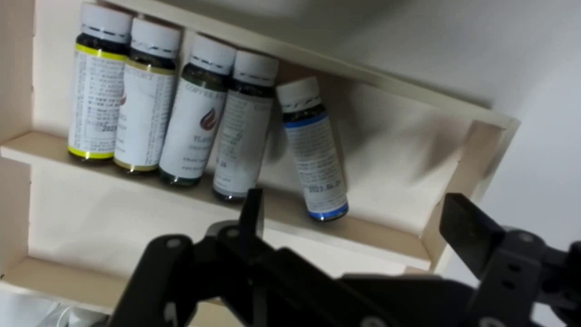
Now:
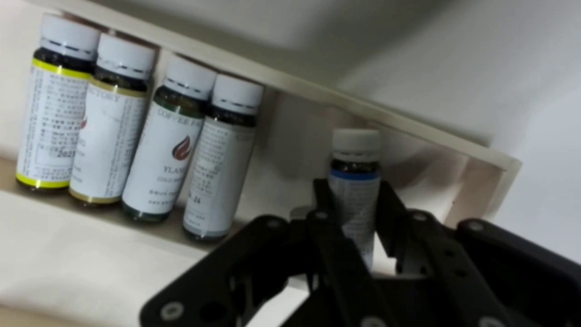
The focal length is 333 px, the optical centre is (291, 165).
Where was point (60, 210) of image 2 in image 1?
[108, 177]
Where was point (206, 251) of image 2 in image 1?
[234, 210]
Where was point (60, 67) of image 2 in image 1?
[99, 50]
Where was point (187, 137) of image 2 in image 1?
[212, 109]
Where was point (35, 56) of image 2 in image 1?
[78, 42]
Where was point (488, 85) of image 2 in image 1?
[491, 48]
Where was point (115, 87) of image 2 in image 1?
[148, 66]
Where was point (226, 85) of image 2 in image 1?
[245, 60]
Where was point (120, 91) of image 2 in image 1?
[152, 69]
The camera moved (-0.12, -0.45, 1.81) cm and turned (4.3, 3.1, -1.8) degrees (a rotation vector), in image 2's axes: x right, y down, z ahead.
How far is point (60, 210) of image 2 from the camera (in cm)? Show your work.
In image 1: (108, 177)
Lens distortion: small
Without the rotation = (108, 177) rotated by (-4.3, -3.1, 1.8) degrees = (82, 197)
Shift in x = 82 − 60 = 22 px
Pixels from centre = 82 − 291 = -209 px
Depth = (focal length × move right − pixels from centre × move ahead) ÷ shift = (333 × (-0.12) − (-209) × 1.81) ÷ 22 = (-39.96 − (-378.29)) ÷ 22 = 338.33 ÷ 22 = 15.4 cm
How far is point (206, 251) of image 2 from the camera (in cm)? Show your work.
In image 1: (234, 210)
Lens distortion: small
Without the rotation = (234, 210) rotated by (-4.3, -3.1, 1.8) degrees = (213, 234)
Shift in y = 234 − 251 = -17 px
Pixels from centre = 234 − 165 = 69 px
Depth = (focal length × move down − pixels from centre × move ahead) ÷ shift = (333 × (-0.45) − 69 × 1.81) ÷ (-17) = (-149.85 − 124.89) ÷ (-17) = -274.74 ÷ (-17) = 16.2 cm
